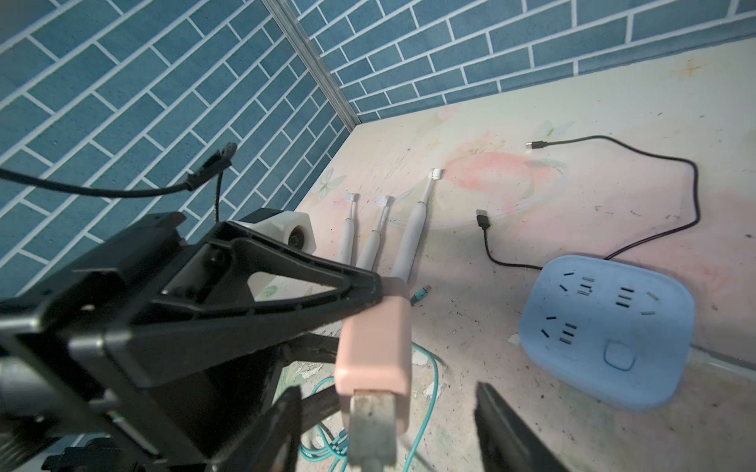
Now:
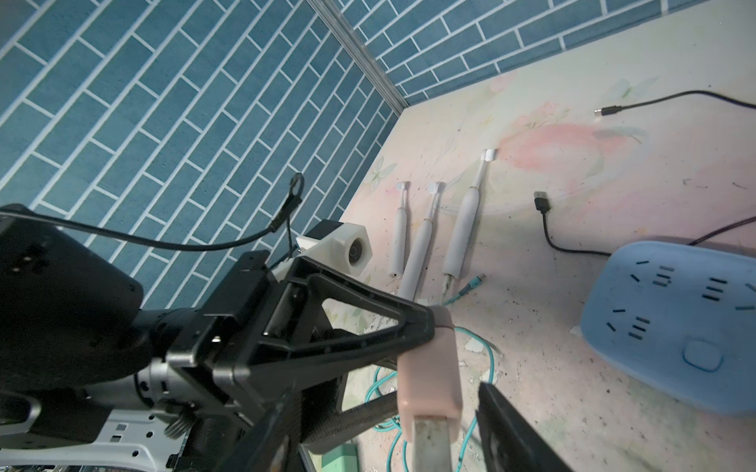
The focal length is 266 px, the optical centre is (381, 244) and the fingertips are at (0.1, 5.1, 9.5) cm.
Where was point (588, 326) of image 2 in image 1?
[525, 333]
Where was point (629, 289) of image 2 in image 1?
[558, 298]
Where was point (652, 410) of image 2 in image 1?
[579, 411]
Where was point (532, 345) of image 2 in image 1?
[474, 355]
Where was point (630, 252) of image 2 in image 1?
[558, 265]
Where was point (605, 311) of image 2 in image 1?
[539, 319]
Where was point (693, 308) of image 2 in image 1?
[610, 314]
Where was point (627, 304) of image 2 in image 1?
[557, 312]
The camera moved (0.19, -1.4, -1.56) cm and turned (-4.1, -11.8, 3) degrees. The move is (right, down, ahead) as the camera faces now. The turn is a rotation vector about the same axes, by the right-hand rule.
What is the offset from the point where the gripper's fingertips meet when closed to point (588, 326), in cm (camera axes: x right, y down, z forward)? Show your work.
Match in image 1: (525, 333)
Lens distortion: small
Without the rotation = (525, 333) rotated by (4.1, 11.8, -3) degrees = (606, 314)
Parallax in x = 606 - 588 = 18 px
Pixels from centre = 606 - 381 = 225 px
Depth = (focal length * move right - pixels from centre * move ahead) / parallax = (266 * 0.19 - 225 * (-1.56)) / 18 = (50.54 - (-351)) / 18 = 401.54 / 18 = 22.3 cm
Right of the camera ≈ 17.3 cm
Down from the camera ≈ 6.4 cm
From the fingertips = (right, down, depth) - fingertips = (17.3, 6.4, 22.3) - (0.1, 5.1, 9.5) = (17.2, 1.3, 12.8) cm
Would the fingertips close on that exact spot? no
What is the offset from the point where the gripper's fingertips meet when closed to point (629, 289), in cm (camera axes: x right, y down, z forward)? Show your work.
Match in image 1: (558, 298)
Lens distortion: small
Without the rotation = (558, 298) rotated by (4.1, 11.8, -3) degrees = (651, 274)
Parallax in x = 651 - 629 = 22 px
Pixels from centre = 651 - 381 = 270 px
Depth = (focal length * move right - pixels from centre * move ahead) / parallax = (266 * 0.19 - 270 * (-1.56)) / 22 = (50.54 - (-421.2)) / 22 = 471.74 / 22 = 21.4 cm
Right of the camera ≈ 20.0 cm
Down from the camera ≈ 3.4 cm
From the fingertips = (right, down, depth) - fingertips = (20.0, 3.4, 21.4) - (0.1, 5.1, 9.5) = (19.9, -1.7, 11.9) cm
Would the fingertips close on that exact spot? no
